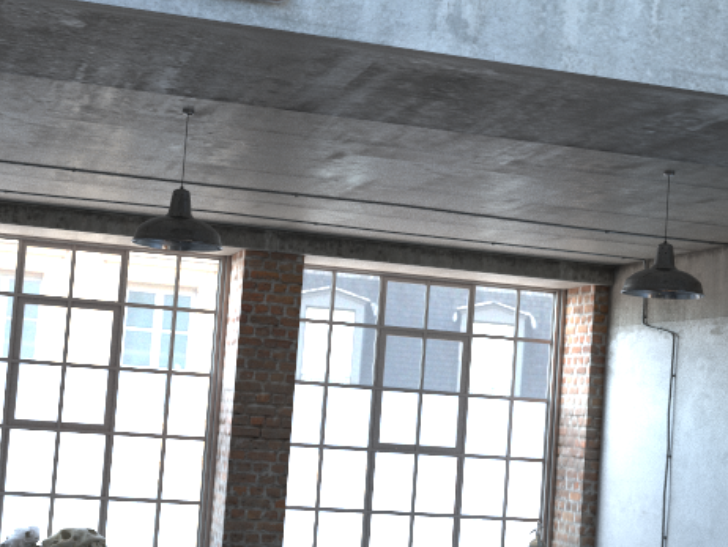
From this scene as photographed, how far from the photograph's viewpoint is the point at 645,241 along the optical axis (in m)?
11.7

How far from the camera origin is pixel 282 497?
12545mm

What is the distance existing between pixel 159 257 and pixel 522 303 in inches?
145

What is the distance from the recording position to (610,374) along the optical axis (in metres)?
13.4

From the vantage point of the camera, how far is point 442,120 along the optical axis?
5304mm

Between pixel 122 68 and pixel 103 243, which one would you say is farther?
pixel 103 243

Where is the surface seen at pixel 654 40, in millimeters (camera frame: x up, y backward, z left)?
(755, -4537, -942)

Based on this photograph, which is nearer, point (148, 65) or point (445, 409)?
point (148, 65)

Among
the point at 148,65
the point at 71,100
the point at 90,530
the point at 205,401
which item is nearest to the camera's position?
the point at 148,65

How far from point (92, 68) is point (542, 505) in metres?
10.0

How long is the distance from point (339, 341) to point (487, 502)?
221 cm

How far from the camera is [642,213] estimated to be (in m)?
10.2

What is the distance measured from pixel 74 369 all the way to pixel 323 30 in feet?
30.1

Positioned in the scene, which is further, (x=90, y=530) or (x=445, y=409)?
(x=445, y=409)

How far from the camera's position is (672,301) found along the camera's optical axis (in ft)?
40.4

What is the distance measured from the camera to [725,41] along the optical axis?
461 cm

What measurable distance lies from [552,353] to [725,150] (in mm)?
8789

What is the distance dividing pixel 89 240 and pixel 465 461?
4267 mm

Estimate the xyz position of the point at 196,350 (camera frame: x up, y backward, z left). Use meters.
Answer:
(-0.73, -13.22, 1.59)

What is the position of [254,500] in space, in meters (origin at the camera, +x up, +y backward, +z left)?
(-2.03, -12.48, 0.98)

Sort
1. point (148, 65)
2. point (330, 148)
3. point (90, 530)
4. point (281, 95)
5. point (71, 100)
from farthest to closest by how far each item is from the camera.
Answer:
point (90, 530) > point (330, 148) > point (71, 100) > point (281, 95) > point (148, 65)

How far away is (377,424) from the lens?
13622mm

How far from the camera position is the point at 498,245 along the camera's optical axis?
41.3ft
